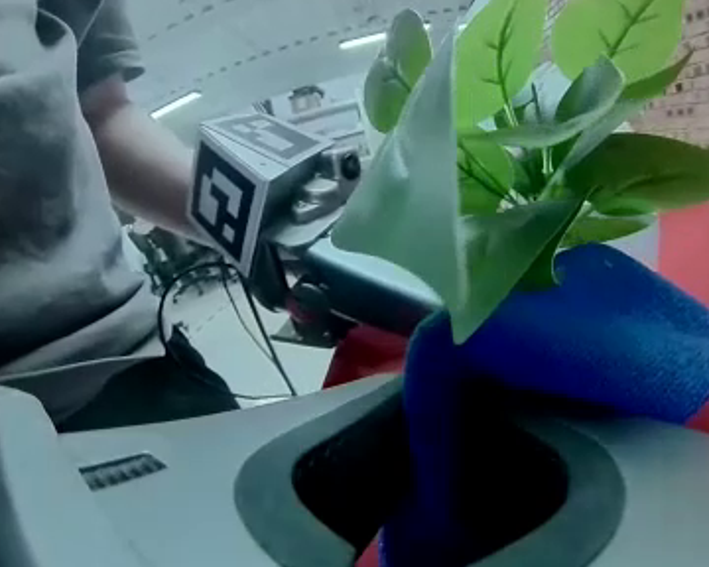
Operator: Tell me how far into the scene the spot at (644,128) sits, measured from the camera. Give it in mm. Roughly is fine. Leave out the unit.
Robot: 1089
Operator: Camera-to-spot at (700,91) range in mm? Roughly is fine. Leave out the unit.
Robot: 606
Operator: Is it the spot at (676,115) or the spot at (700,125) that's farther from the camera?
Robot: spot at (676,115)
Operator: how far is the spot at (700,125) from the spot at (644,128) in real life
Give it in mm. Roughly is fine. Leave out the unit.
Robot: 438
